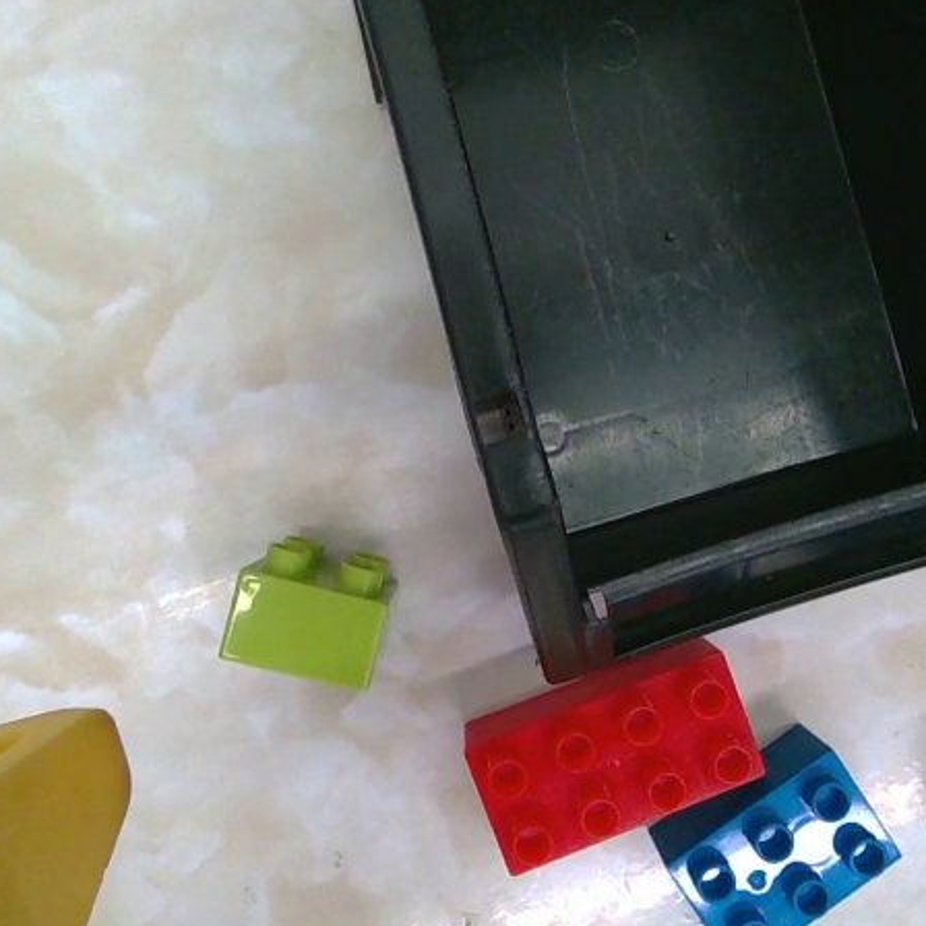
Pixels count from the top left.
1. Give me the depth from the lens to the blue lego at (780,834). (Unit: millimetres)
about 187mm
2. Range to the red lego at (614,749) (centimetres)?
about 18.5cm
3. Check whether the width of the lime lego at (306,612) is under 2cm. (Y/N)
N
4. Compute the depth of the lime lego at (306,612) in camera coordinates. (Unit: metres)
about 0.168m
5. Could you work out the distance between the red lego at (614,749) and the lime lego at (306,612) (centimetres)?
about 7.6cm
